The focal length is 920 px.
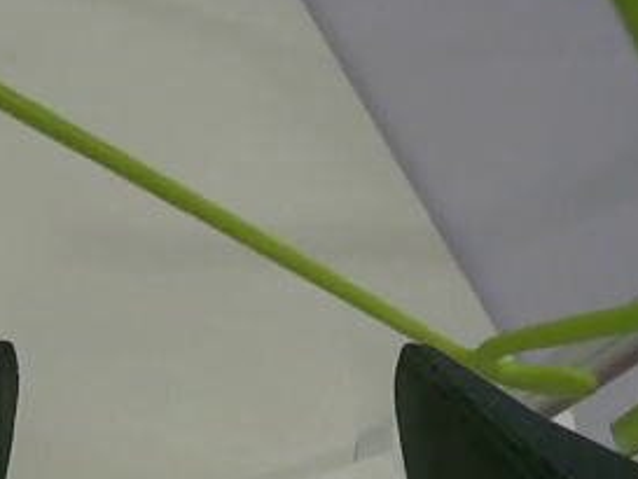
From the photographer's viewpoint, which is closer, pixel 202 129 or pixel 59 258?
pixel 59 258

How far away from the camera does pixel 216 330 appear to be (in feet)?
1.409

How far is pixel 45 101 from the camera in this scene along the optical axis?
1.420 ft

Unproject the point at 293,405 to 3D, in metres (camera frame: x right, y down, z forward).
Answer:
(-0.013, 0.079, 0.439)

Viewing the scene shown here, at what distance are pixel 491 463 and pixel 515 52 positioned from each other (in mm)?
616

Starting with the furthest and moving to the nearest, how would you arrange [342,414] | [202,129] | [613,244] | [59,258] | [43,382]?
[613,244] > [202,129] > [342,414] > [59,258] > [43,382]

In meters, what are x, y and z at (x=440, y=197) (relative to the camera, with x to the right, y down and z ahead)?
(0.091, -0.032, 0.714)

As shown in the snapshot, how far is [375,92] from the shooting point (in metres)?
0.750

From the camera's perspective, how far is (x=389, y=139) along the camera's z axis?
2.432 feet

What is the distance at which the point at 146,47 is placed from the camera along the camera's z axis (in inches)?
21.18

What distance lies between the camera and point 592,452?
101mm

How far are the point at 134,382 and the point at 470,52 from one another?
1.421ft

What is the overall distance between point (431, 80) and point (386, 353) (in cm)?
27.0

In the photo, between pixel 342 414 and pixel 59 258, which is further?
pixel 342 414

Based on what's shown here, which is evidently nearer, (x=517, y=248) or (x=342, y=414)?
(x=342, y=414)

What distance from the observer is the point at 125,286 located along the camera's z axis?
0.399 metres

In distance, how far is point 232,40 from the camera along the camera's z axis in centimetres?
63.3

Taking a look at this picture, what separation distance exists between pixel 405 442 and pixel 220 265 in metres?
0.326

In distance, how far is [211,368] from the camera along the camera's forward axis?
41.0 centimetres

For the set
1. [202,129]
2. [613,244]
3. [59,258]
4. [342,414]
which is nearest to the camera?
[59,258]

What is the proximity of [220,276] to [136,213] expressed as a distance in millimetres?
54

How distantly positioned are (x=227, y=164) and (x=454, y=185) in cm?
23.7

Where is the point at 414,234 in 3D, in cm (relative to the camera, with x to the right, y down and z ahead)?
(6.7, -0.3, 66.6)
